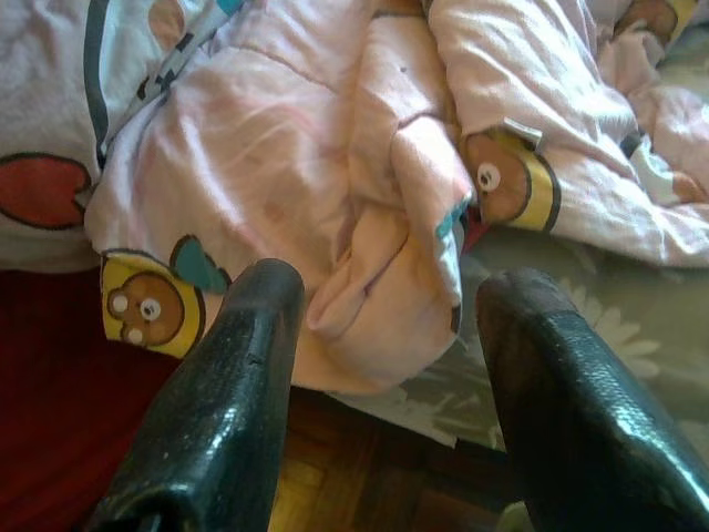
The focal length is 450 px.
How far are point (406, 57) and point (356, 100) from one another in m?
0.037

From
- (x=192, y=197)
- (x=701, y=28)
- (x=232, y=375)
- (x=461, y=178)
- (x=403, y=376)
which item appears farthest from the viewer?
(x=701, y=28)

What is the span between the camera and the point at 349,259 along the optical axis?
24.6 cm

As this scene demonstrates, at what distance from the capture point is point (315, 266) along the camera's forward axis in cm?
26.0

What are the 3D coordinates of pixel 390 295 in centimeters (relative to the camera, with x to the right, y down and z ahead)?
(1.8, 1.4, 22.5)

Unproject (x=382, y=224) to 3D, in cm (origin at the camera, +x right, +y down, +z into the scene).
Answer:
(1.5, -2.2, 23.6)

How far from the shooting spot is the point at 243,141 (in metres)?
0.276

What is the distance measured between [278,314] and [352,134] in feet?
0.633

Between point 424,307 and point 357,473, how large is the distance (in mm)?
458

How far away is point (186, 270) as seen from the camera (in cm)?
28.8

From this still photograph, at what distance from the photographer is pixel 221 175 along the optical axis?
27.6cm

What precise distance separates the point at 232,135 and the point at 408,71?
0.375 ft

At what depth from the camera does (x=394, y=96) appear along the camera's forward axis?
23.4 cm

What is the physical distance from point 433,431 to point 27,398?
15.49 inches

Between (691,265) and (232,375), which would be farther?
(691,265)

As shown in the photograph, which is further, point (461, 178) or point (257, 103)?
point (257, 103)

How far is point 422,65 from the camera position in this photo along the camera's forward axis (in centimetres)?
24.8

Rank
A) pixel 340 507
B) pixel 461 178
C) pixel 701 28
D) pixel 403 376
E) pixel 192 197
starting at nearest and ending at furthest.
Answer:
pixel 461 178
pixel 403 376
pixel 192 197
pixel 701 28
pixel 340 507

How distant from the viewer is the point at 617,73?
29.8 cm

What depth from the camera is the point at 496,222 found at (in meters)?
0.221

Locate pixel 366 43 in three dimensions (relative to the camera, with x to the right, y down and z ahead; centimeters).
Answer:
(0.7, -13.9, 27.7)

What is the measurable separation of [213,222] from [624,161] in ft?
0.775

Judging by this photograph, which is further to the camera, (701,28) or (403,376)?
(701,28)
